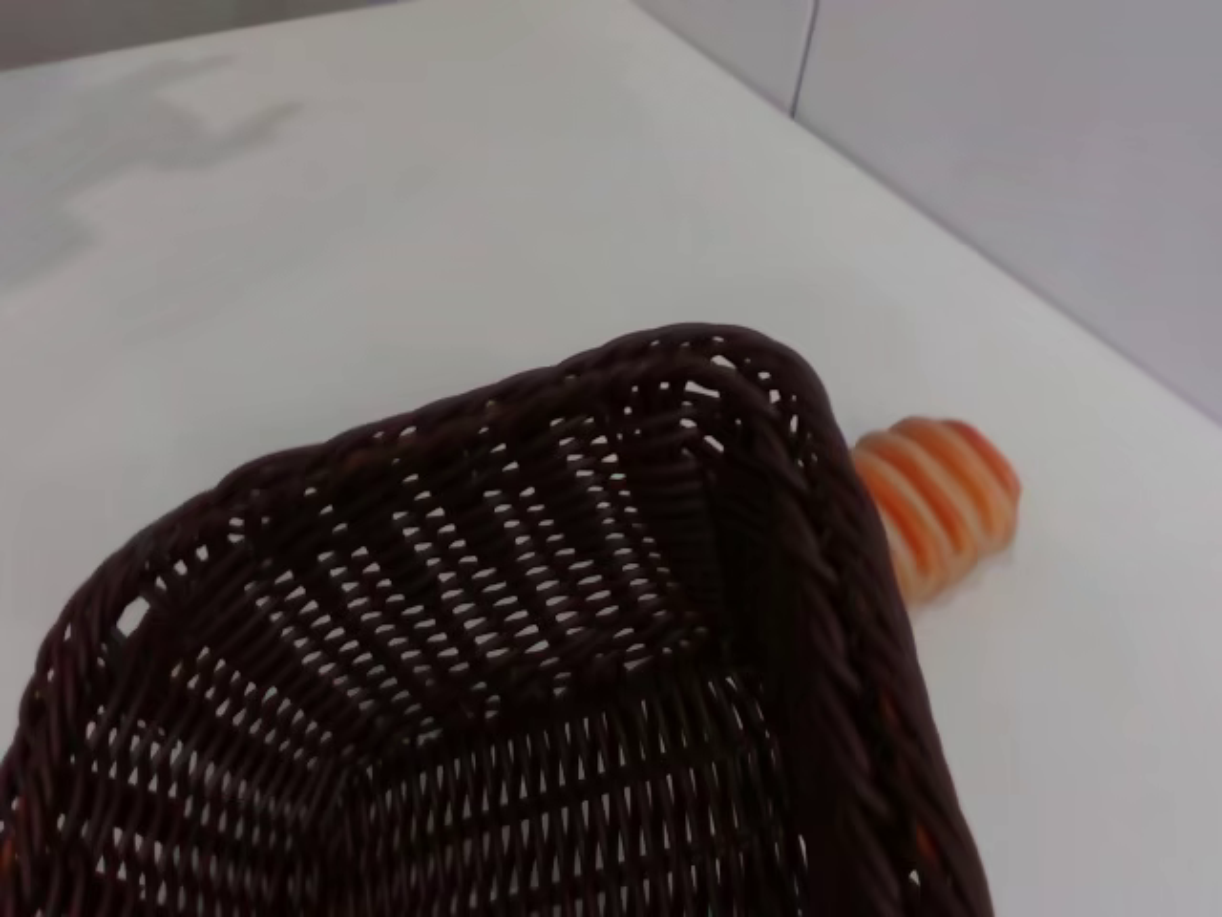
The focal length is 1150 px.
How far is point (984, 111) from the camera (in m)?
0.545
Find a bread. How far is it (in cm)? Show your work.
Position in the image: (934, 501)
Edge pixels: (916, 416), (972, 569)
Span in pixels = √((972 − 916)² + (569 − 416)²) = 163 px
True span ≈ 6.0 cm
Depth = focal length × true span ÷ span in pixels = 1150 × 6.0 ÷ 163 = 42.3 cm
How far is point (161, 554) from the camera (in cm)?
29.0
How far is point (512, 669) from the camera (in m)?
0.364
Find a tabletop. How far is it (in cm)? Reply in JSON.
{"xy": [384, 211], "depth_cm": 56.5}
